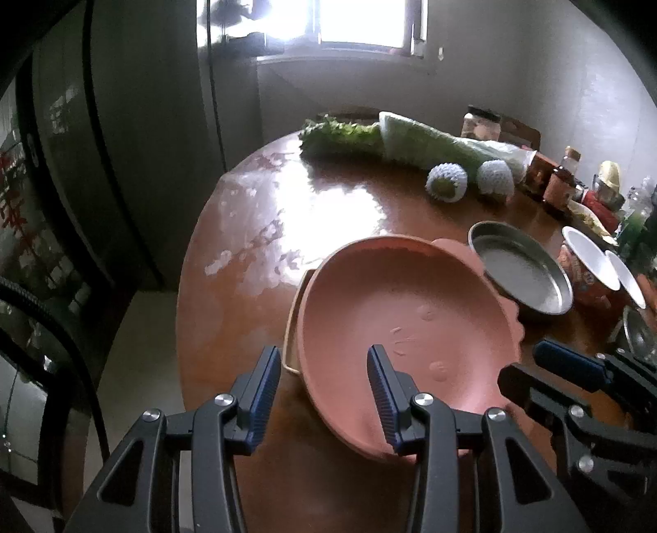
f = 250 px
Question: For this image, determine the depth of point (179, 296). Answer in a sentence.
Answer: In camera coordinates, point (179, 296) has a depth of 0.186 m.

Question: Assess if point (359, 269) is at a larger distance from the camera than point (233, 450). Answer yes or no.
Answer: yes

Question: Distance from point (233, 450) to point (387, 472)? Answer in a sentence.
Answer: The distance from point (387, 472) to point (233, 450) is 0.091 m.

Question: Point (396, 447) is how far from the camera? Answer in a sentence.
Answer: Along the camera's viewing axis, point (396, 447) is 0.067 m out.

Question: Point (389, 88) vs point (357, 422), which is nearer the lens? Answer in a sentence.
Answer: Measured from the camera, the closer of point (389, 88) and point (357, 422) is point (357, 422).

